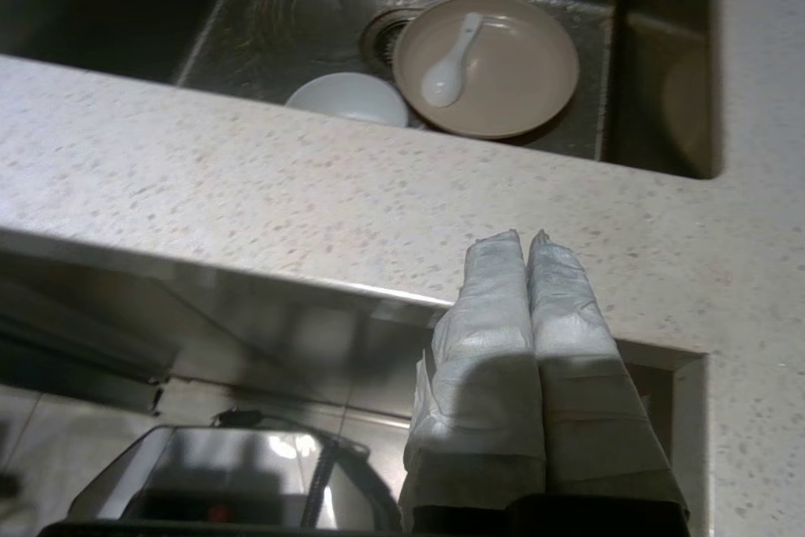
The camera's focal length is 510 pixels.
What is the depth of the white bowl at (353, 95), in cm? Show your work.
Real size ≈ 11.0 cm
Endpoints: (302, 86), (405, 105)
Size in pixels = √((405 - 302)² + (105 - 86)²) = 105 px
Distance from the camera = focal length · real size / size in pixels = 510 · 11.0 / 105 = 53.4 cm
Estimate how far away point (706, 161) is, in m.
0.31
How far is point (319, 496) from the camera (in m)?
0.79
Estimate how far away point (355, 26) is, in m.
0.63
